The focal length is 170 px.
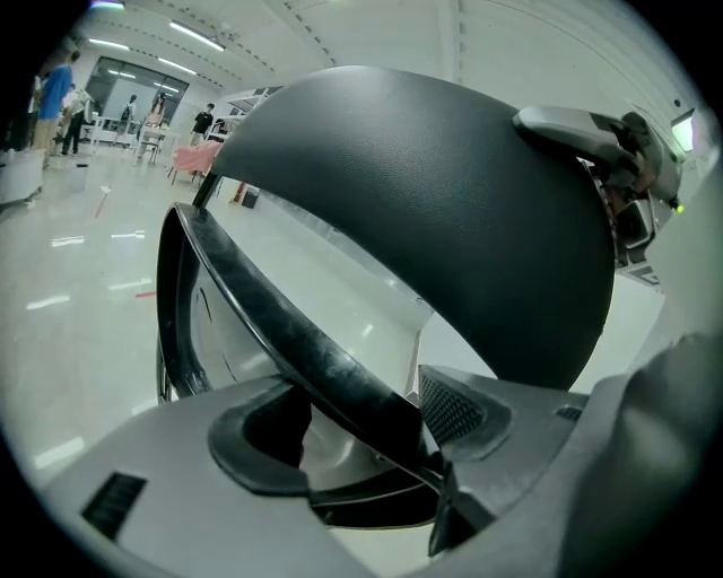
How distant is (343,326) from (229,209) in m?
2.530

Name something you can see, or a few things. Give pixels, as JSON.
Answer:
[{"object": "big round shell", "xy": [429, 203]}]

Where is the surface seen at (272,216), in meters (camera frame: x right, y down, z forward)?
(-1.562, -1.202, 2.561)

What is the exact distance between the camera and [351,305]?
5.838ft

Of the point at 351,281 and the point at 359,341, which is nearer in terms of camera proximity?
the point at 359,341

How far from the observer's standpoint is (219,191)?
203.6 centimetres

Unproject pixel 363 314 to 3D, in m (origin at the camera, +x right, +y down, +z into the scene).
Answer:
(-0.018, 0.287, 1.747)

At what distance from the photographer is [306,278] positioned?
1.726 meters

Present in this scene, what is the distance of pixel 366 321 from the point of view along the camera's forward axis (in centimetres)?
166.6

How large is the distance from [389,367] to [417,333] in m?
0.862

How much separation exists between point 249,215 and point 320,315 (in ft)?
7.385

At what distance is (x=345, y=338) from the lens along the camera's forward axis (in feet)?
4.183

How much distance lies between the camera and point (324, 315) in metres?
1.381

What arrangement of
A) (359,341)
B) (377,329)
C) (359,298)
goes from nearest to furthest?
(359,341)
(377,329)
(359,298)

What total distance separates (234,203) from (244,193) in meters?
0.281

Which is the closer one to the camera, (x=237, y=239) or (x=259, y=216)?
(x=237, y=239)

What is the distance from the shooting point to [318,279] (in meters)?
1.844

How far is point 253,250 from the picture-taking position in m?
1.573
